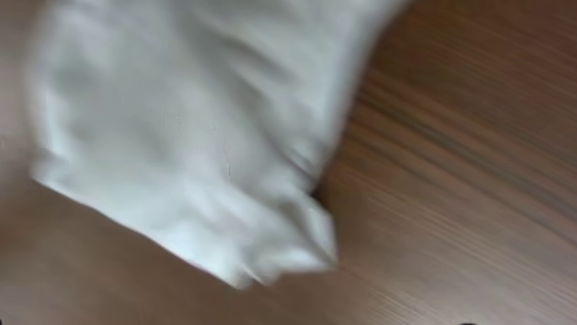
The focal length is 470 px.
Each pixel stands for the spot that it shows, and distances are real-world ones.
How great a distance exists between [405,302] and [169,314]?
0.15m

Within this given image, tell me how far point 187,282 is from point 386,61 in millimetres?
181

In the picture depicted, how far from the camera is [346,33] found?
0.775 feet

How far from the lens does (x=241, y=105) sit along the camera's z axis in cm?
25.8

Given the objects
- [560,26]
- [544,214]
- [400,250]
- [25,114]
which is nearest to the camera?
[560,26]

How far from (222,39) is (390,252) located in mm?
147

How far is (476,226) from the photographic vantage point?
0.25 meters

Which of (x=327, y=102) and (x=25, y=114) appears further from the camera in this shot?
(x=25, y=114)

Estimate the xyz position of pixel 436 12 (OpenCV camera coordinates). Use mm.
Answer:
(67, -69, 226)

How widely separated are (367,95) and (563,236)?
0.12 m

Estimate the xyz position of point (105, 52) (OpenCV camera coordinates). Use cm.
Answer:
(-10.8, -6.5, 26.6)

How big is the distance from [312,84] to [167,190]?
0.11 meters

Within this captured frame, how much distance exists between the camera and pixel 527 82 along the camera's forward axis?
0.744 feet

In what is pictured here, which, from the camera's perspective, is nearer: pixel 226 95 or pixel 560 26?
pixel 560 26

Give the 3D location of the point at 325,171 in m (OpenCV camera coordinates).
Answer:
(0.019, 0.005, 0.258)

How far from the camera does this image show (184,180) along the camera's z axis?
10.93 inches

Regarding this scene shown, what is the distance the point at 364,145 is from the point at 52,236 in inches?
8.86

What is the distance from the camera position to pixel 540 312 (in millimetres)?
255

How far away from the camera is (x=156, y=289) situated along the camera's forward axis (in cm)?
30.5

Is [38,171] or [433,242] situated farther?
[38,171]

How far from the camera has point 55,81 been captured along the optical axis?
27.8 cm

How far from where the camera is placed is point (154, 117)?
27.0cm

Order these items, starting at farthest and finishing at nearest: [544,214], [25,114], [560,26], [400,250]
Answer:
[25,114] → [400,250] → [544,214] → [560,26]
